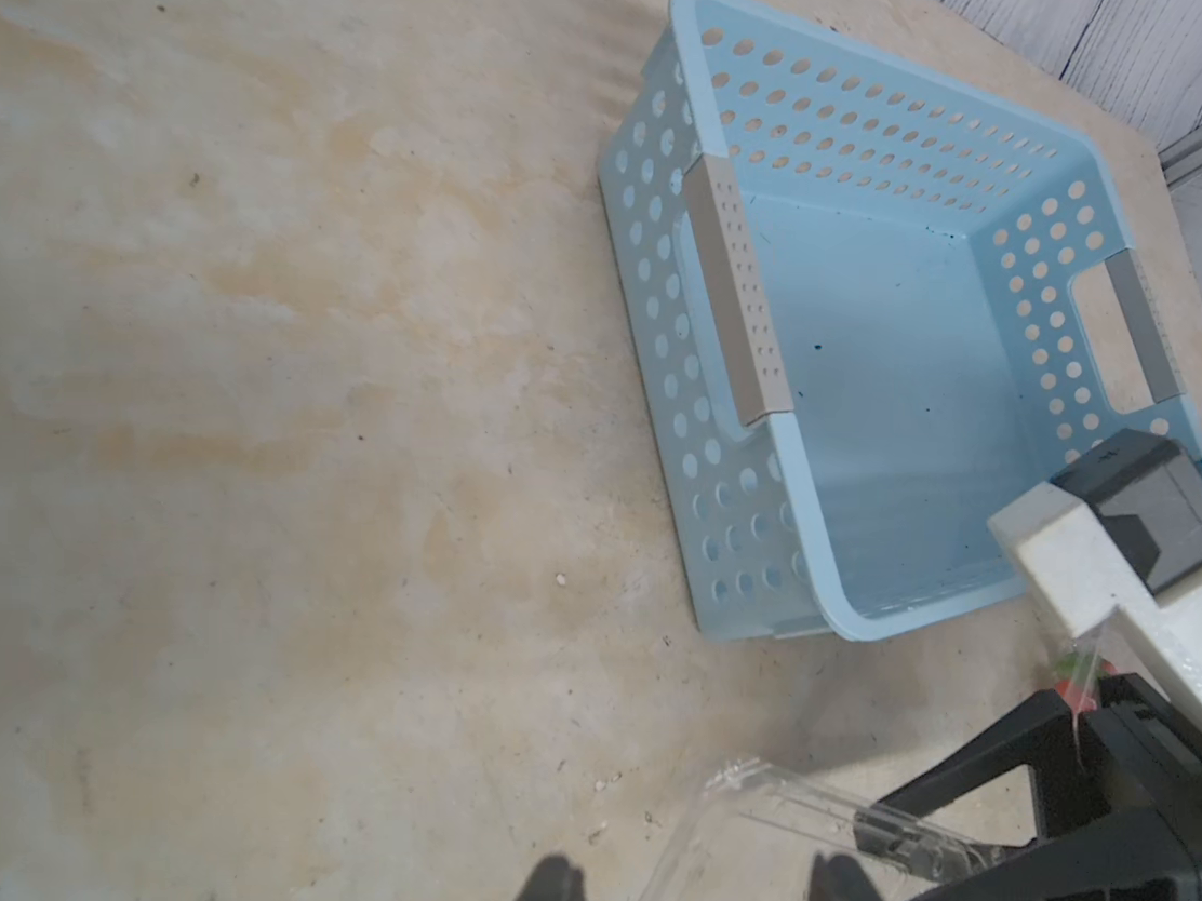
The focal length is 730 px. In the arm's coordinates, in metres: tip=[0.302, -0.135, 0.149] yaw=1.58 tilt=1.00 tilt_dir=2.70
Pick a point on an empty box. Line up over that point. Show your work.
Empty box: at (782, 819)
Spot straight below the gripper: (390, 815)
Error right in the image ≈ 0.141 m
Error up in the image ≈ -0.004 m
Image right, in the arm's axes = (cos(yaw), sin(yaw)) = (cos(1.58), sin(1.58)) = (-0.009, 1.000)
Image up, in the arm's axes = (-sin(yaw), cos(yaw)) = (-1.000, -0.009)
Move = error right × image right + error up × image up = 0.141 × (-0.009, 1.000) + (-0.004) × (-1.000, -0.009) = (0.003, 0.141) m
New position = tip + move = (0.302, -0.135) + (0.003, 0.141) = (0.305, 0.006) m
Length of the move = √(0.003² + 0.141²) = 0.141 m
Already lined up (within 0.02 m)? 0.141 ≥ 0.02, so no
